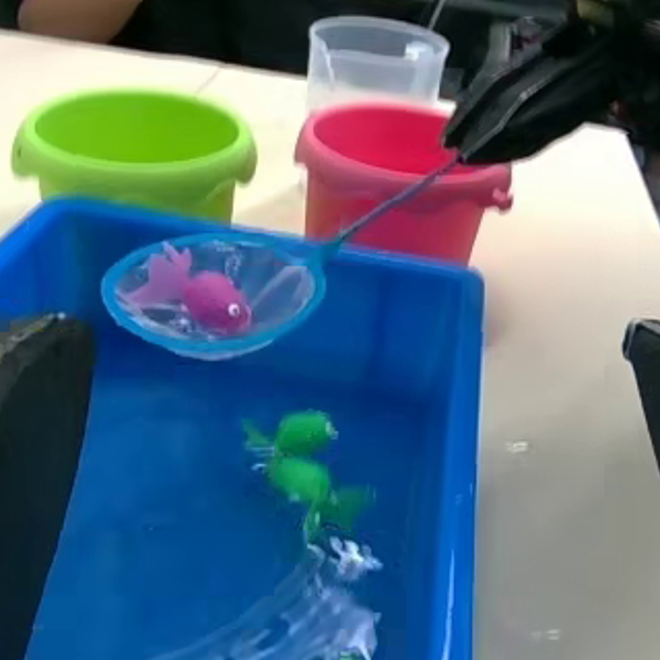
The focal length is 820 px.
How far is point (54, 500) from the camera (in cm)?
8.2
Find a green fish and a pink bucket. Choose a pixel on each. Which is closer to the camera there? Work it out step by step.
Green fish: pixel (302, 479), depth ≈ 29.7 cm
Pink bucket: pixel (378, 145), depth ≈ 46.8 cm
Depths: 29.7 < 46.8
Closer to the camera: green fish
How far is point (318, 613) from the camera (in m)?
0.26
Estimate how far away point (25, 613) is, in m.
0.07
